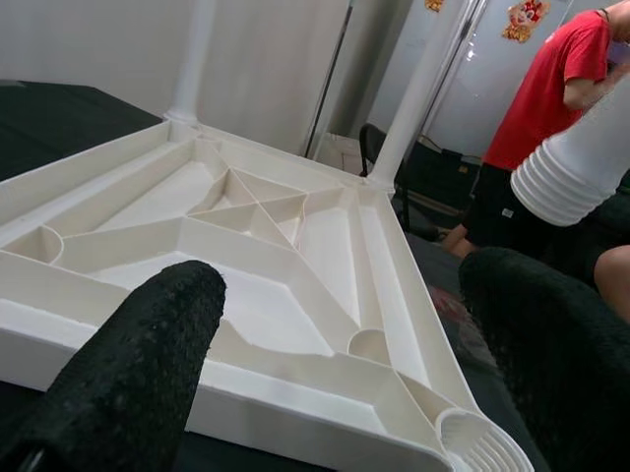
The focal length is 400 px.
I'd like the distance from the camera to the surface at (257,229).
around 13.5 inches

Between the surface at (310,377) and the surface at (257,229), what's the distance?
around 6.3 inches

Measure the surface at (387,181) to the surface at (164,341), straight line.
around 21.2 inches

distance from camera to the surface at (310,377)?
around 8.4 inches

